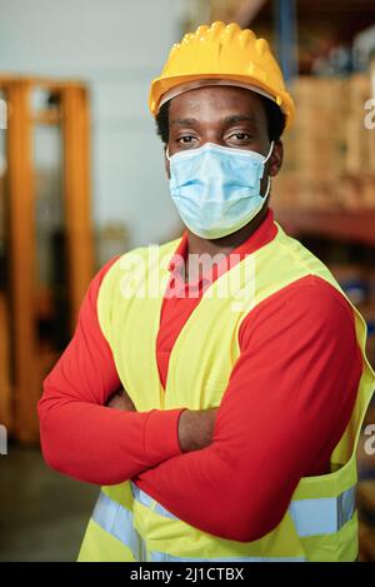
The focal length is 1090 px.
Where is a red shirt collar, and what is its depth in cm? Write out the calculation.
Pixel: (233, 255)
Edges: (169, 270), (276, 230)
Apparent size = √((276 − 169)² + (270 − 230)²) = 114 px
Actual size ≈ 19.4 cm
Distance from the camera = focal length × actual size / apparent size = 1090 × 19.4 / 114 = 185.5 cm
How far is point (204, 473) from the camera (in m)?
1.705
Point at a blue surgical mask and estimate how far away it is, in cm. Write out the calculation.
Pixel: (216, 188)
Edges: (171, 197), (269, 178)
Apparent size = √((269 − 171)² + (197 − 178)²) = 100 px
Actual size ≈ 16.3 cm
Distance from the camera = focal length × actual size / apparent size = 1090 × 16.3 / 100 = 177.7 cm
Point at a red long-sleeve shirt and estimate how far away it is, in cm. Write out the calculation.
Pixel: (249, 418)
Edges: (44, 453), (361, 366)
Apparent size = √((361 − 44)² + (453 − 366)²) = 329 px
Actual size ≈ 51.7 cm
Distance from the camera = focal length × actual size / apparent size = 1090 × 51.7 / 329 = 171.3 cm
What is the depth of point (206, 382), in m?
1.770
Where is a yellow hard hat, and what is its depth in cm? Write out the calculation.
Pixel: (221, 66)
Edges: (165, 64), (280, 70)
Apparent size = √((280 − 165)² + (70 − 64)²) = 115 px
Actual size ≈ 18.4 cm
Distance from the camera = focal length × actual size / apparent size = 1090 × 18.4 / 115 = 174.4 cm
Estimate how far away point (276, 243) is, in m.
1.835
